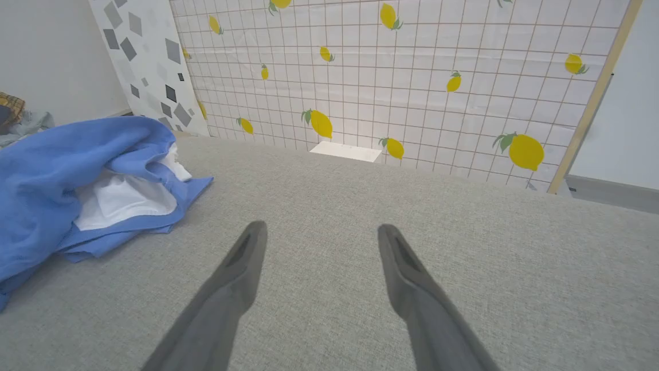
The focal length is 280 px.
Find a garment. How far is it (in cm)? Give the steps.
Pixel: (109, 151)
Edge pixels: (33, 137), (90, 254)
Apparent size = √((90 - 33)² + (254 - 137)²) = 130 px
True size ≈ 12.0 cm
Distance = focal length × true size / apparent size = 280 × 12.0 / 130 = 25.8 cm
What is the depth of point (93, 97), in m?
1.640
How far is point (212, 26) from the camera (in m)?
0.948
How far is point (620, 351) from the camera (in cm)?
15.9
